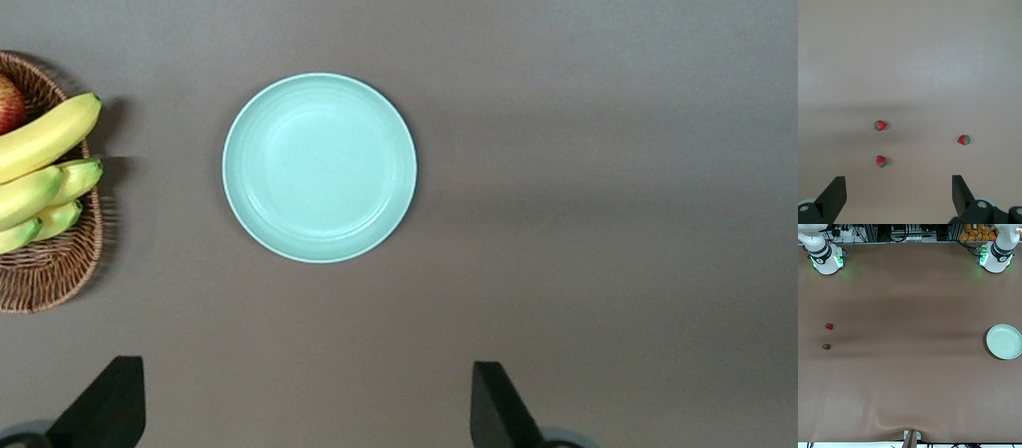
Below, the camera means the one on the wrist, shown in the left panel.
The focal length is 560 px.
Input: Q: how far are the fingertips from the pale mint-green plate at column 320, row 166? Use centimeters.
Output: Approximately 43.4 cm.
